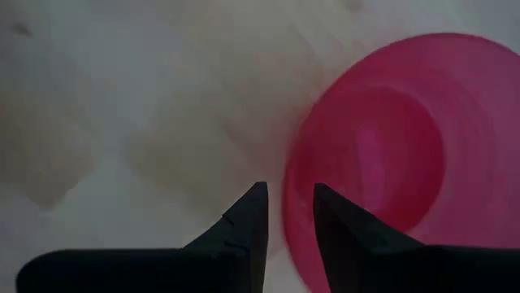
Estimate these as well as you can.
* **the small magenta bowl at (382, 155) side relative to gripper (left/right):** Right.
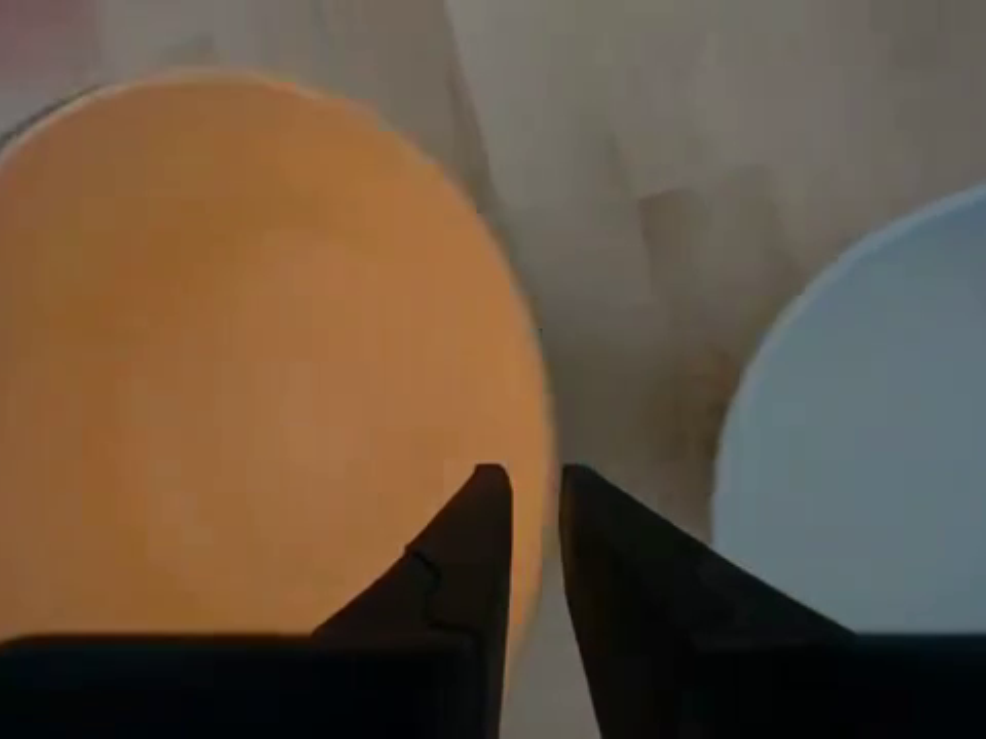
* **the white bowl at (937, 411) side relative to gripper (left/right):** Right.
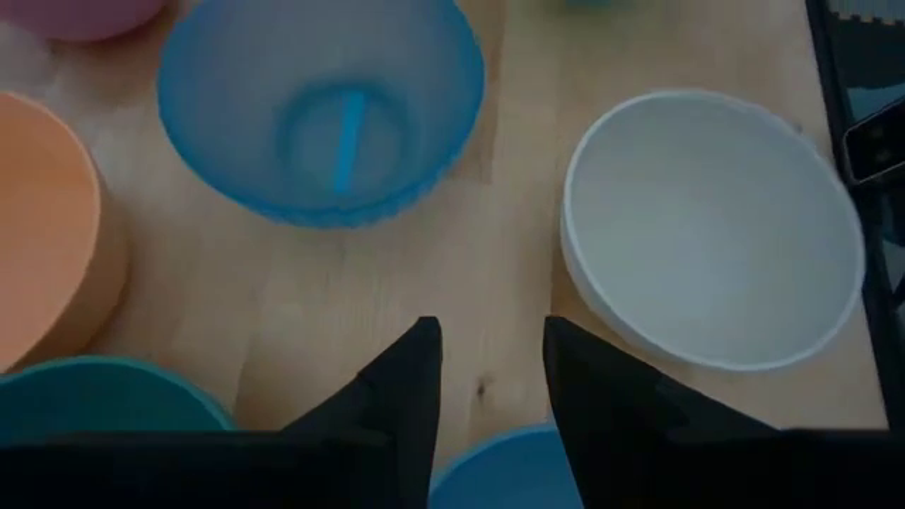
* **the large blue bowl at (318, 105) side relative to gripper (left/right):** Left.
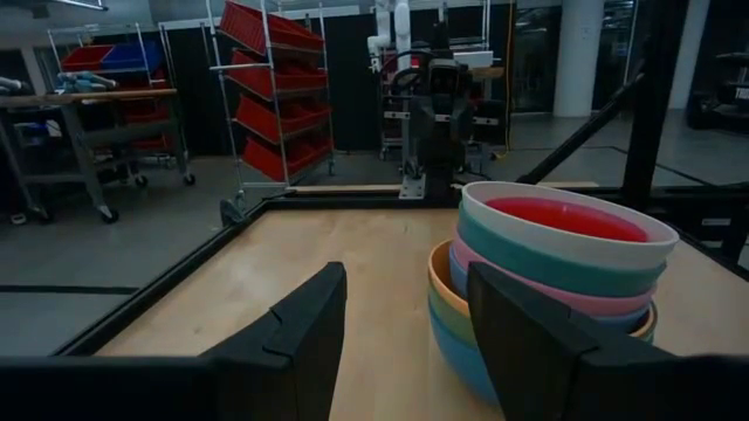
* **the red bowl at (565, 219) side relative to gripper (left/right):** Right.
